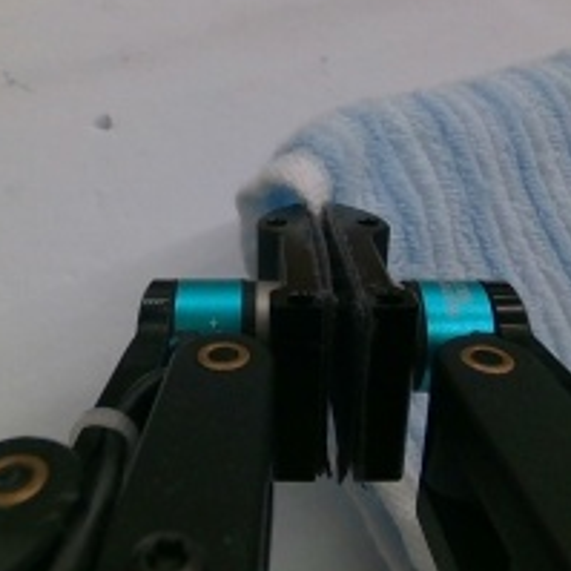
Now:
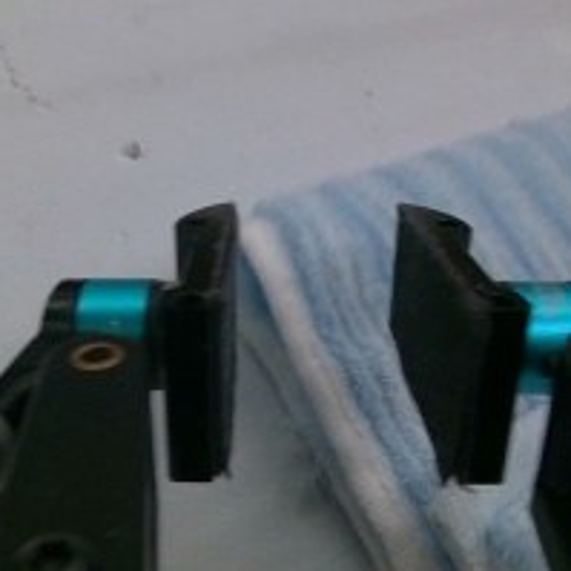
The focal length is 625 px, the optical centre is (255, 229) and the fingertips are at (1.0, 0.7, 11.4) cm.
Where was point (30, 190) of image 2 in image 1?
[12, 162]
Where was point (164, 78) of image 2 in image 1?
[133, 57]
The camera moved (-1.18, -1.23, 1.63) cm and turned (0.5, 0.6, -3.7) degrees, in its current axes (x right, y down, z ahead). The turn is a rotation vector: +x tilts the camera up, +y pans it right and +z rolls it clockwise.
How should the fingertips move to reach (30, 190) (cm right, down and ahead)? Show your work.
Same point in image 1: (12, 162)
Lens distortion: small
Corrected for the turn = (12, 162) rotated by (-0.5, -0.6, 3.7) degrees = (9, 151)
Shift in y = 151 − 190 = -39 px
Pixels from centre = 151 − 229 = -78 px
Depth = (focal length × move down − pixels from centre × move ahead) / shift = (625 × (-1.23) − (-78) × 1.63) / (-39) = (-768.75 − (-127.14)) / (-39) = -641.61 / (-39) = 16.5 cm
Right of the camera = (x − centre x) × depth / focal length = (30 − 255) × 16.5 / 625 = -5.9 cm
Down from the camera = (y − centre y) × depth / focal length = (190 − 229) × 16.5 / 625 = -1.0 cm
From the fingertips = (right, down, depth) − fingertips = (-5.9, -1.0, 16.5) − (1.0, 0.7, 11.4) = (-6.9, -1.7, 5.1) cm
Between the fingers? no
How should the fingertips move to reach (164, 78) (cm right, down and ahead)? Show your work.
Same point in image 1: (133, 57)
Lens distortion: small
Corrected for the turn = (133, 57) rotated by (-0.5, -0.6, 3.7) degrees = (138, 55)
Shift in x = 138 − 164 = -26 px
Pixels from centre = 138 − 255 = -117 px
Depth = (focal length × move right − pixels from centre × move ahead) / shift = (625 × (-1.18) − (-117) × 1.63) / (-26) = (-737.5 − (-190.71)) / (-26) = -546.79 / (-26) = 21.0 cm
Right of the camera = (x − centre x) × depth / focal length = (164 − 255) × 21.0 / 625 = -3.1 cm
Down from the camera = (y − centre y) × depth / focal length = (78 − 229) × 21.0 / 625 = -5.1 cm
From the fingertips = (right, down, depth) − fingertips = (-3.1, -5.1, 21.0) − (1.0, 0.7, 11.4) = (-4.1, -5.8, 9.6) cm
Between the fingers? no
